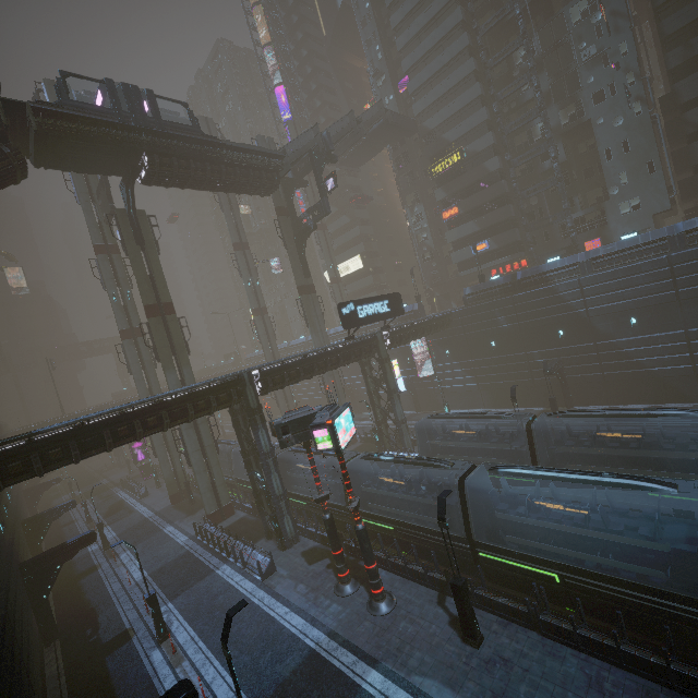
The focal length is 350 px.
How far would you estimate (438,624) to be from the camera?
14.5 meters

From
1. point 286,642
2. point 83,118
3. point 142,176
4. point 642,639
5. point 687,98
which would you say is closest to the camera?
point 642,639

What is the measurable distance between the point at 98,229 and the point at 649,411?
47.1 meters

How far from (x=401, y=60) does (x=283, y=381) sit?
53.2 metres

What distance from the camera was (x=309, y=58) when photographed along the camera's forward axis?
62844 millimetres

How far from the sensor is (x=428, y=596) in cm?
1609

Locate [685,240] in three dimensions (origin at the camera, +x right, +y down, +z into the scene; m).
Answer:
(25.41, -8.20, 26.36)

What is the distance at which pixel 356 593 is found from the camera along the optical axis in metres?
17.5

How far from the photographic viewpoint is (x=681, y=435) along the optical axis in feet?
56.0

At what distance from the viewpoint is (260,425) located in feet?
75.4

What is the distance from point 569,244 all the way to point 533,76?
18.9 metres

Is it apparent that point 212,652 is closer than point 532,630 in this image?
No

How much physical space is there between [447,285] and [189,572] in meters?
47.1

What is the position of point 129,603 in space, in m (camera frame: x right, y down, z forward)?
(-13.76, 15.95, 21.86)

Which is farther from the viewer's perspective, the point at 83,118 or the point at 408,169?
the point at 408,169

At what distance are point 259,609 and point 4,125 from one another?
96.8 feet

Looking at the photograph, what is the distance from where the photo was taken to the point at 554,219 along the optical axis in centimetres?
4353

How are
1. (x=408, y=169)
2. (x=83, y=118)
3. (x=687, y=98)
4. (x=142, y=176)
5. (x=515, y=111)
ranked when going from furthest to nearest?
(x=408, y=169), (x=515, y=111), (x=687, y=98), (x=142, y=176), (x=83, y=118)

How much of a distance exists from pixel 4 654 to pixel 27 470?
265 inches

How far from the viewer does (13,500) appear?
31.6 metres

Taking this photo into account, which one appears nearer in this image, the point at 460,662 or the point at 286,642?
the point at 460,662

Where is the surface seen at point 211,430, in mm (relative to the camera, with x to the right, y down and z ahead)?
(-12057, 7101, 30500)

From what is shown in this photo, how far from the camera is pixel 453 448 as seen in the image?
2672cm
